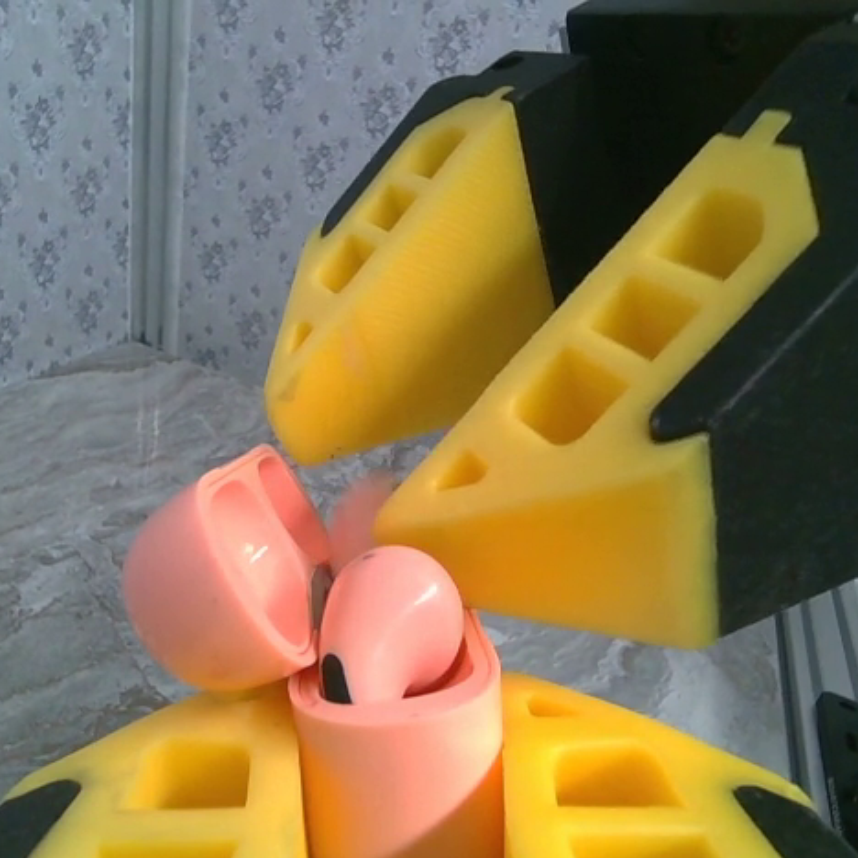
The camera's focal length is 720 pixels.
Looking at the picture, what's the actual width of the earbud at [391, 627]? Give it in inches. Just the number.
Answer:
0.6
